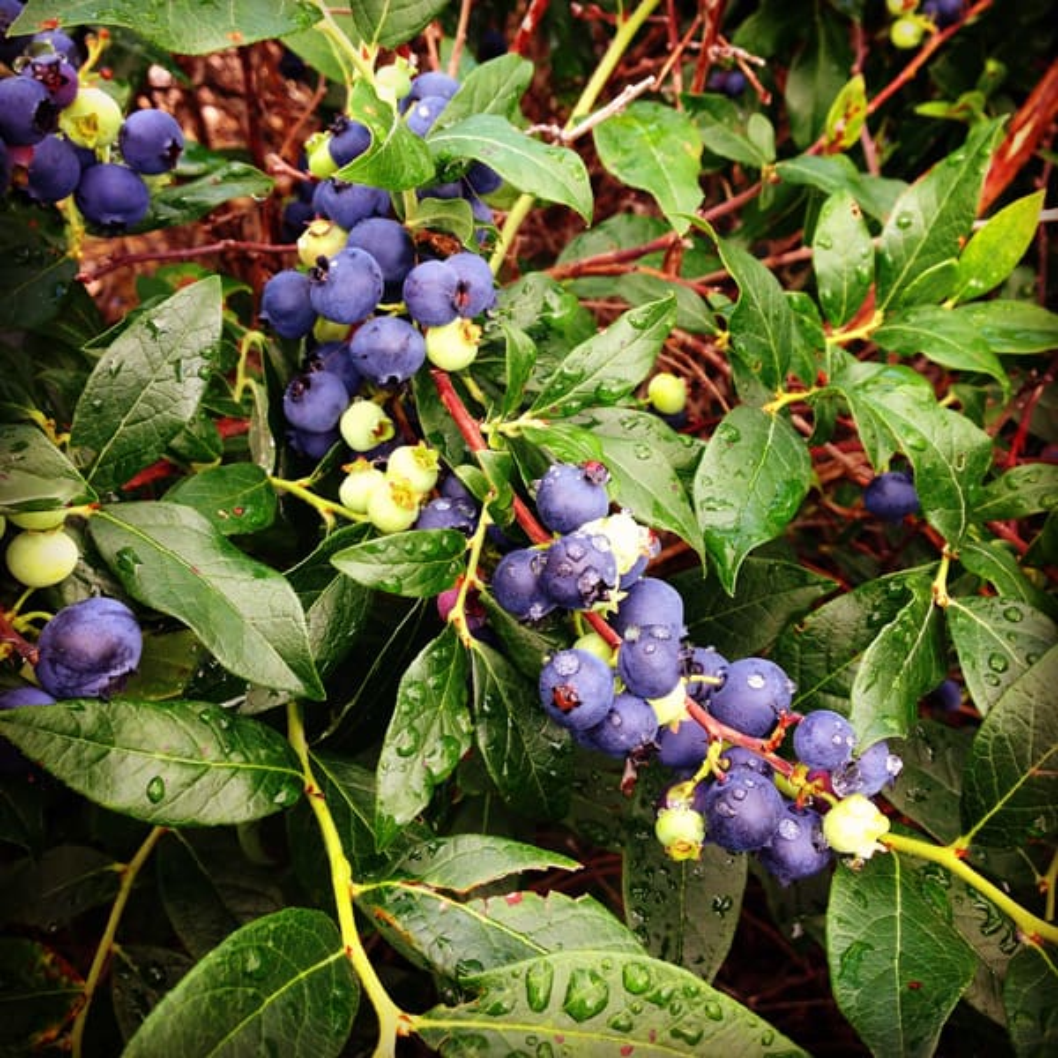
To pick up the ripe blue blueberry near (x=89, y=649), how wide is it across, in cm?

1.7cm

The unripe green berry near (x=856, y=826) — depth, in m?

0.201m

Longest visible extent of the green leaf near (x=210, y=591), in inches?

1.6in

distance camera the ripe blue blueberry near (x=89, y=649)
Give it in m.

0.195m

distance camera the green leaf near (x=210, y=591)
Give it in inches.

7.9in

